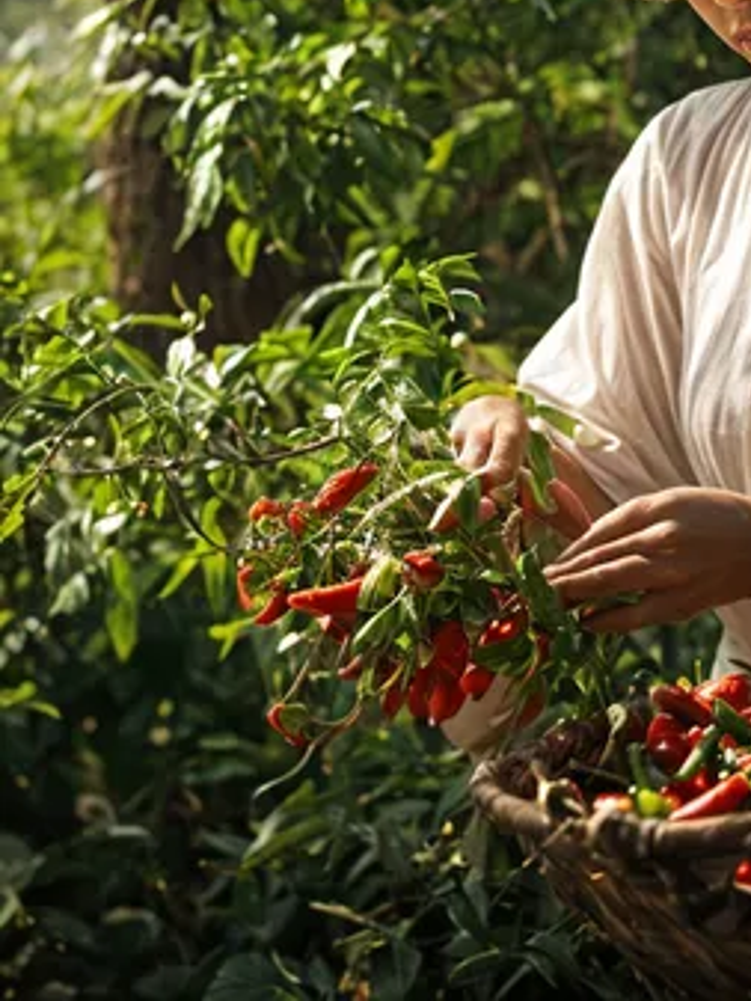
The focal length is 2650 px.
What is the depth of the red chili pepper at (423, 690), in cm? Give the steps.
Opposite edges: (429, 666), (419, 720)
Actual size ≈ 4.6 cm
Size in pixels = sqrt((429 - 419)^2 + (720 - 666)^2) = 55 px
Depth = focal length * actual size / size in pixels = 2650 * 4.6 / 55 = 221.6 cm
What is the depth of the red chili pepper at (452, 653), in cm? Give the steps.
Opposite edges: (455, 621), (455, 678)
Actual size ≈ 4.8 cm
Size in pixels = 678 - 621 = 57 px
Depth = focal length * actual size / size in pixels = 2650 * 4.8 / 57 = 223.2 cm
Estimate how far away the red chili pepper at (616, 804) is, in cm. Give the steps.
Opposite edges: (593, 803), (634, 805)
Actual size ≈ 2.9 cm
Size in pixels = sqrt((634 - 593)^2 + (805 - 803)^2) = 41 px
Depth = focal length * actual size / size in pixels = 2650 * 2.9 / 41 = 187.4 cm
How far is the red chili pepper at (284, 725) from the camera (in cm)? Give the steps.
Opposite edges: (272, 705), (298, 748)
Actual size ≈ 4.2 cm
Size in pixels = sqrt((298 - 272)^2 + (748 - 705)^2) = 50 px
Depth = focal length * actual size / size in pixels = 2650 * 4.2 / 50 = 222.6 cm
